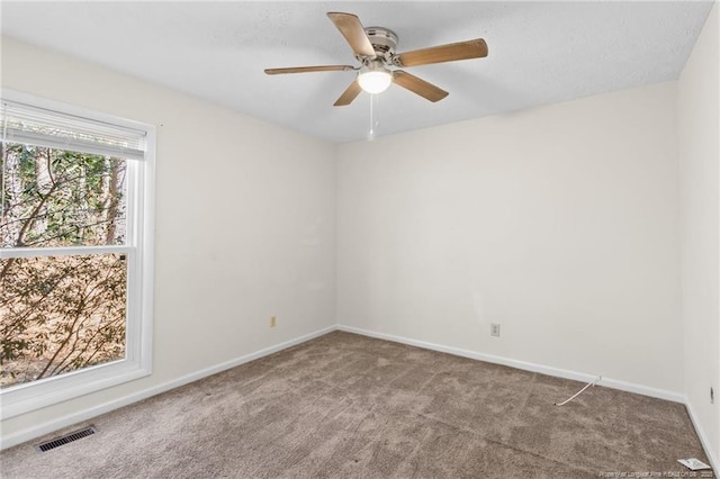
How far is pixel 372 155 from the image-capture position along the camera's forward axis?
428cm

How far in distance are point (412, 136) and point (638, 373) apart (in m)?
2.99

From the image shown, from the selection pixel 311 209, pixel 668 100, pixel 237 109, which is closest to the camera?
pixel 668 100

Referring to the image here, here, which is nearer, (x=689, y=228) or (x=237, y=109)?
(x=689, y=228)

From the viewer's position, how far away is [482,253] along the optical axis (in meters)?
3.53

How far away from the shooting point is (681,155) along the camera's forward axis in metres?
2.56

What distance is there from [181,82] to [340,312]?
308 cm

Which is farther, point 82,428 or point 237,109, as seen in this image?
point 237,109

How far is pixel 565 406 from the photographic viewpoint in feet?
8.47

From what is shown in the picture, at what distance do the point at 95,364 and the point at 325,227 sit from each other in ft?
8.61

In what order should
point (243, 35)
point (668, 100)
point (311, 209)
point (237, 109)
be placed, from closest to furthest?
point (243, 35)
point (668, 100)
point (237, 109)
point (311, 209)

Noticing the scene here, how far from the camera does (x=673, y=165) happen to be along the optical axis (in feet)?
8.70

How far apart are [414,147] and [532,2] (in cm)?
221

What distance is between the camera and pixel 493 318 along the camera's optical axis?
346 cm

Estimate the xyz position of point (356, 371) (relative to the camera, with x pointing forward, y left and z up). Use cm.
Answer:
(324, 4, -122)

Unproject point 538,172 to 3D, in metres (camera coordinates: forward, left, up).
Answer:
(3.21, -1.63, 0.61)

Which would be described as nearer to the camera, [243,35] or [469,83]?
[243,35]

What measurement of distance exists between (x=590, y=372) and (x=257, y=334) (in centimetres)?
307

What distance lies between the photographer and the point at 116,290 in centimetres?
269

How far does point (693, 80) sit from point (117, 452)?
419cm

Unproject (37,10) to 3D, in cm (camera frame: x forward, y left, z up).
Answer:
(186, 171, 121)

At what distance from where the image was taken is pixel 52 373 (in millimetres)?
2387

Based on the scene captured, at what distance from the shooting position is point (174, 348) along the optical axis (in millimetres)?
2918
